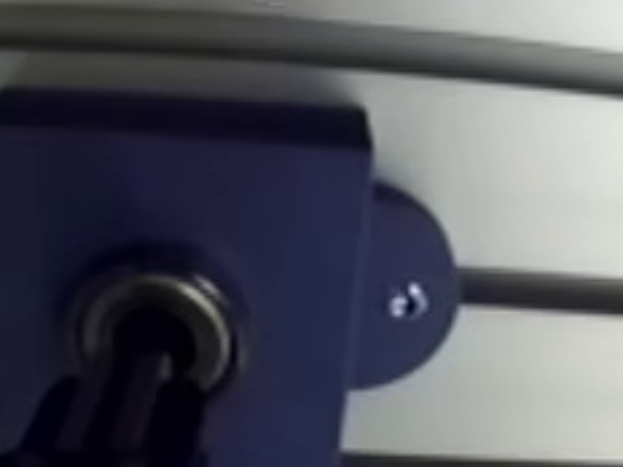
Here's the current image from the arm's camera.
Q1. Would you say the point at (119, 17) lies more than 3.7 in from where the camera is? Write 1 for yes and 0 for no.
A1. 1

Q2. Estimate the real-world distance between the point at (323, 371) and the point at (514, 165).
A2. Roughly 2.3 in.

Q3. Let me know the depth of the point at (449, 269).
A3. Maybe 8.2 in.

